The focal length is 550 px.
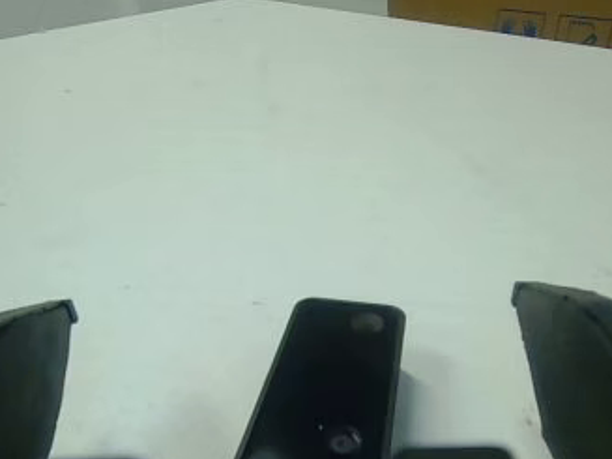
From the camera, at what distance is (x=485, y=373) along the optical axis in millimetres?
135

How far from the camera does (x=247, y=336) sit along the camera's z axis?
150 millimetres

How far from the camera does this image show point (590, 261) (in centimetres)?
17.9

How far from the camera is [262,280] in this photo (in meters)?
0.17

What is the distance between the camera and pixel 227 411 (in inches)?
4.96

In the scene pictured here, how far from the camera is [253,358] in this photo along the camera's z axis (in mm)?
142
